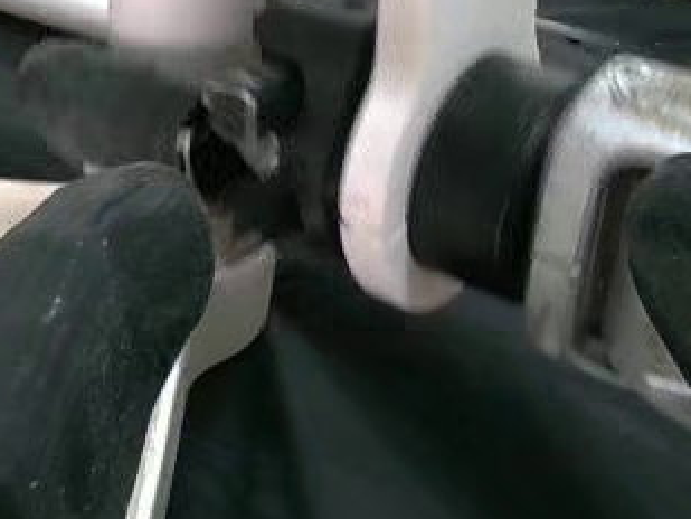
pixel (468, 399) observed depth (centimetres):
25.3
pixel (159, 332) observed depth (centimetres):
8.7
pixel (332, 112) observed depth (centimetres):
16.8
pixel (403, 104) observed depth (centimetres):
15.6
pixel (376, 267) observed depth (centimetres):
16.9
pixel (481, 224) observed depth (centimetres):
15.4
